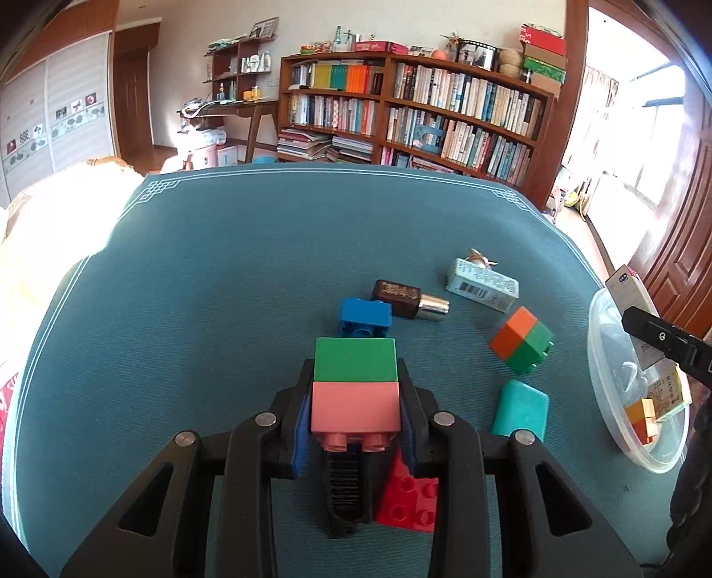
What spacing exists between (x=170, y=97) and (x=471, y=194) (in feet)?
13.852

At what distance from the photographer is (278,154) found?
168.9 centimetres

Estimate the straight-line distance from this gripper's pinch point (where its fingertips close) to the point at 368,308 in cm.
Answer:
5.3

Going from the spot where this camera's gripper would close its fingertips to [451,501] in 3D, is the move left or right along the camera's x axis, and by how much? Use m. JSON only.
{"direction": "right", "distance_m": 0.023}

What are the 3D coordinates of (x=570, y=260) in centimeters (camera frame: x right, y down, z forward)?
(33.5, -5.6, 31.7)

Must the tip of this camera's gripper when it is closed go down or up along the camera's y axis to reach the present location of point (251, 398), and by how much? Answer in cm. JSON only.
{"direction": "down", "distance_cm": 2.9}

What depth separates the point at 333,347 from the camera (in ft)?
0.348

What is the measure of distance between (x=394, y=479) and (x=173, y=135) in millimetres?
4428

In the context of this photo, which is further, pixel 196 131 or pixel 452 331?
pixel 196 131

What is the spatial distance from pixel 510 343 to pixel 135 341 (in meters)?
0.293

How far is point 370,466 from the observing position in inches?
4.88

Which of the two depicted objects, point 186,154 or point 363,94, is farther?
point 186,154

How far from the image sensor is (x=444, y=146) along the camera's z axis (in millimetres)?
1153

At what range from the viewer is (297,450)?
69 millimetres

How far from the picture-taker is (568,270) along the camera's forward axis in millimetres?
295

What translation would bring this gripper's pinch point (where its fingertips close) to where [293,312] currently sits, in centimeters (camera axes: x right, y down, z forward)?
(-4.4, -2.3, 7.5)

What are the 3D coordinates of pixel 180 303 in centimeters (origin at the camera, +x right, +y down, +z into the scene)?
(-14.5, 0.6, 19.9)

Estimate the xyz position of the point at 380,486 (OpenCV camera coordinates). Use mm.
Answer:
(16, 101, 120)

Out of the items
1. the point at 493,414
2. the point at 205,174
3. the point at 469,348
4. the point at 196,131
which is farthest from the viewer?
the point at 196,131

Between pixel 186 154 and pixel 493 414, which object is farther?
pixel 186 154

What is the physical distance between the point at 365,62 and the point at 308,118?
0.561 metres

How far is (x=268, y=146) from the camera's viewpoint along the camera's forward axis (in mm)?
1817

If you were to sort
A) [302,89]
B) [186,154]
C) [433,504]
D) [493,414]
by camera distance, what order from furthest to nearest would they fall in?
[186,154]
[302,89]
[493,414]
[433,504]

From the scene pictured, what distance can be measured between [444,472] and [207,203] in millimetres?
382

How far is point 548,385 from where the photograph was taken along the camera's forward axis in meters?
0.173

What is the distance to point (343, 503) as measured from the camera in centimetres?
10.5

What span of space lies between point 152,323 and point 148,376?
0.050m
